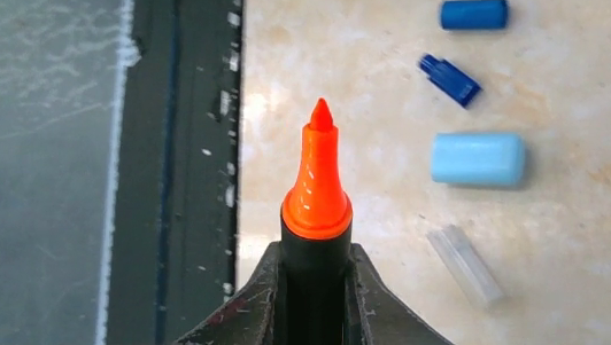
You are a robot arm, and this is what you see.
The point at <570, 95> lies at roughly 21.7 centimetres from the camera.
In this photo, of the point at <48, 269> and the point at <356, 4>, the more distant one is the point at <48, 269>.
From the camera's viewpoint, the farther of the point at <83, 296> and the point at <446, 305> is the point at <83, 296>.
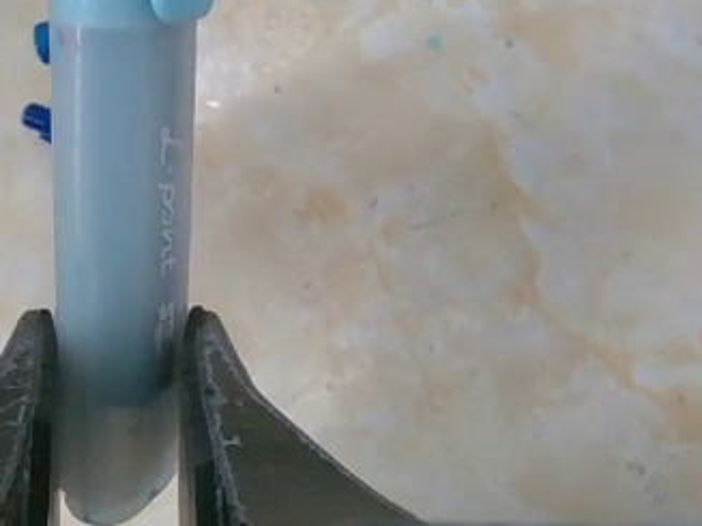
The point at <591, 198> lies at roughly 27.0 centimetres from the camera.
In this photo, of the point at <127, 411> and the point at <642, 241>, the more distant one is the point at <642, 241>.
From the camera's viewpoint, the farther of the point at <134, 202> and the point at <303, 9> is the point at <303, 9>.
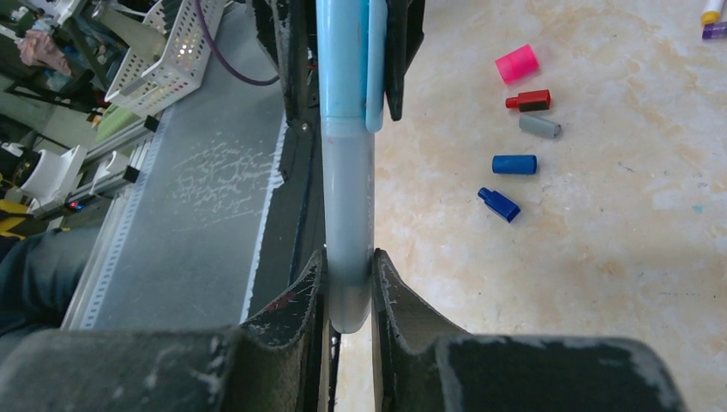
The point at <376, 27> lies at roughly 10.3 centimetres from the camera.
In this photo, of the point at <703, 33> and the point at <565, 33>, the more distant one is the point at <565, 33>.
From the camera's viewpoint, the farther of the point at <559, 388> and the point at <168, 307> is the point at <168, 307>.
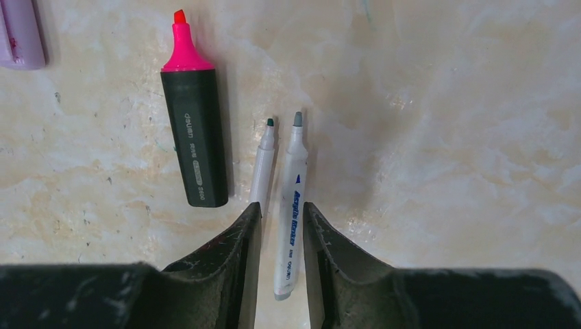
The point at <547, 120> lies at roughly 13.3 centimetres from the camera.
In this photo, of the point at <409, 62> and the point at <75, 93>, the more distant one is the point at <75, 93>.
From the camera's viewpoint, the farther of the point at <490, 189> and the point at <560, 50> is the point at <490, 189>.
